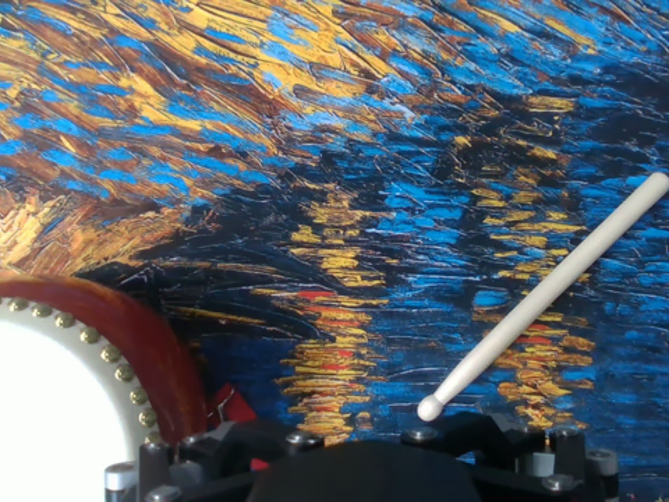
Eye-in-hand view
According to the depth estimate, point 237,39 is 0.426m from the camera.
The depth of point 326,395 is 0.425m.
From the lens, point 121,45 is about 0.429m away.
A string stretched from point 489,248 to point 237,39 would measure 0.220m.
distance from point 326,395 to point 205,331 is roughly 0.092m
